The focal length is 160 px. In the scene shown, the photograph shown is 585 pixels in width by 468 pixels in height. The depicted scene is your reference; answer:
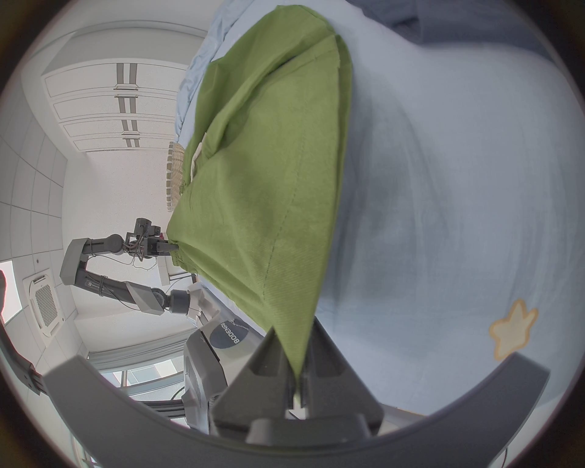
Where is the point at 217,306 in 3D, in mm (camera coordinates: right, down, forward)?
(-187, 181, 355)

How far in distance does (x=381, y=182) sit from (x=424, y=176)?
25mm

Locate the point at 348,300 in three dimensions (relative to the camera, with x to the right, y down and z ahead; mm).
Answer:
(42, 48, 106)

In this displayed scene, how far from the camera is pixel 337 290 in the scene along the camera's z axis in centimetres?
11.2

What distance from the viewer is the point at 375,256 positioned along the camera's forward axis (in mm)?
90

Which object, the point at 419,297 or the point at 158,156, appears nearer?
the point at 419,297

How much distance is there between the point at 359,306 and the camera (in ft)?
0.329

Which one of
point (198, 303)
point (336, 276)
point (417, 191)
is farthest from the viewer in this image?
point (198, 303)

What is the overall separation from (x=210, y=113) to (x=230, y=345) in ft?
1.266

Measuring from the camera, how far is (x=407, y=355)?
74 millimetres

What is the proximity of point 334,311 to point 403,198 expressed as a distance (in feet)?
0.313

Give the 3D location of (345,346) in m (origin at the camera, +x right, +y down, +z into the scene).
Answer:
(0.045, 0.094, 0.111)

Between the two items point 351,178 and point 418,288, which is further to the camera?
point 351,178

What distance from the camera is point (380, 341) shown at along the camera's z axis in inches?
3.51

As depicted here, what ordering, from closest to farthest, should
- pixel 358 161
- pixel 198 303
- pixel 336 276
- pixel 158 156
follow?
pixel 358 161 < pixel 336 276 < pixel 198 303 < pixel 158 156

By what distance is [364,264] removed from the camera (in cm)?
9.6

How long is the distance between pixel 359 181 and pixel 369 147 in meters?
0.022

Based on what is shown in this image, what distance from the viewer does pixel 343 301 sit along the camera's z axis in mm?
110

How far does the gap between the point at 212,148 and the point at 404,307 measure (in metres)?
0.285

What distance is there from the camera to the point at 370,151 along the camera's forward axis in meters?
0.084

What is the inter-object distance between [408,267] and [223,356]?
26.8cm

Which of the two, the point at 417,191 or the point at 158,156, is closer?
the point at 417,191

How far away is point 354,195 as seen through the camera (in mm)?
96
